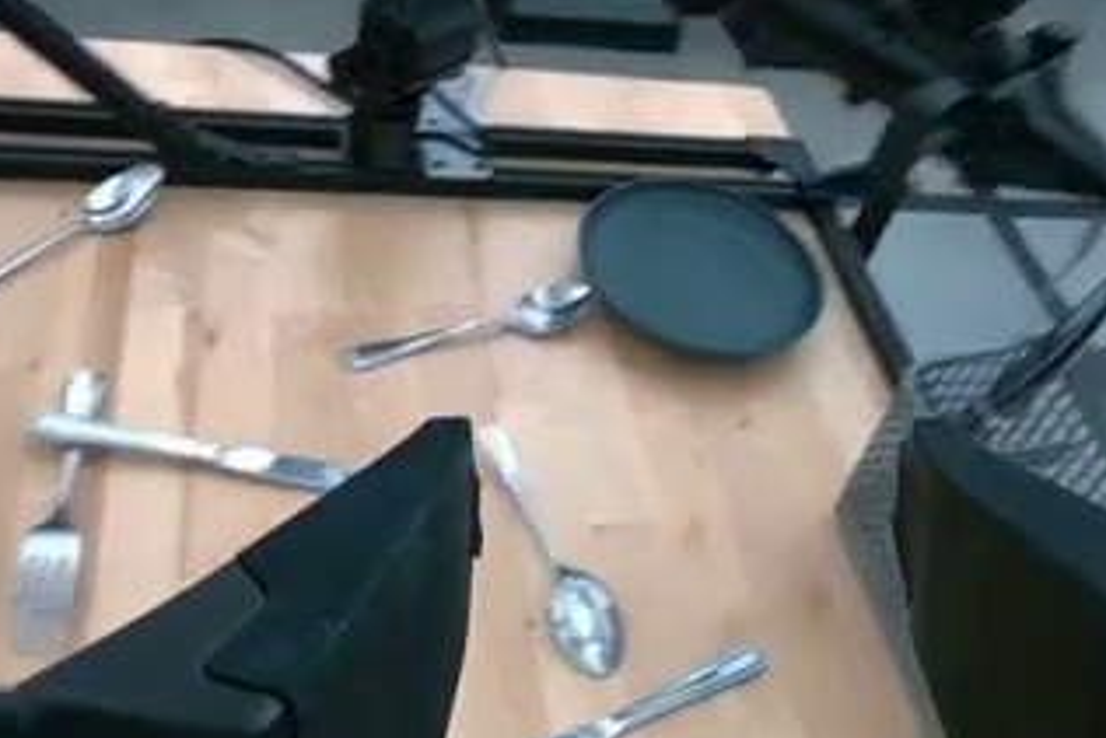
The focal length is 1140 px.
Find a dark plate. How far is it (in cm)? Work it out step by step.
Location: (698, 264)
Opposite edges: (586, 271), (817, 271)
Apparent span = 817 − 586 = 231 px
True span ≈ 18.3 cm
Depth = focal length × true span / apparent span = 1140 × 18.3 / 231 = 90.3 cm
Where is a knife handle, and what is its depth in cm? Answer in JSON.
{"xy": [736, 662], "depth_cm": 64.2}
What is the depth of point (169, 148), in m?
0.824
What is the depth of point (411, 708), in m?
0.080
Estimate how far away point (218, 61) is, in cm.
96.0
